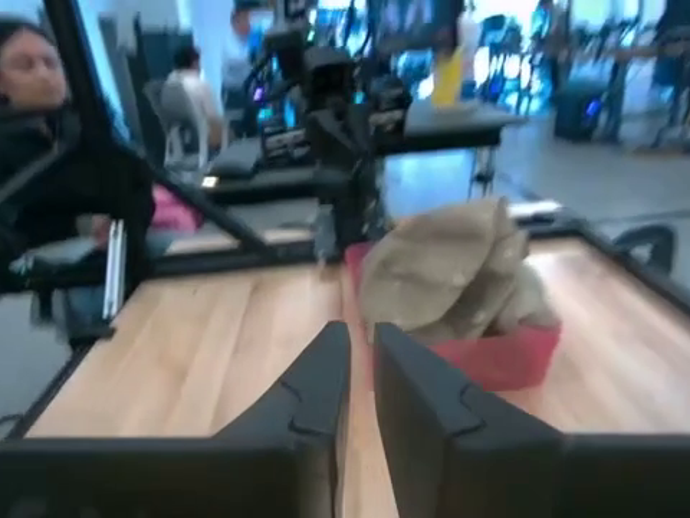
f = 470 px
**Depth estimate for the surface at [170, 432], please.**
0.443m

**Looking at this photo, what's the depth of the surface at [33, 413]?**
0.481m

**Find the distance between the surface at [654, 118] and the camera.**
4.324m

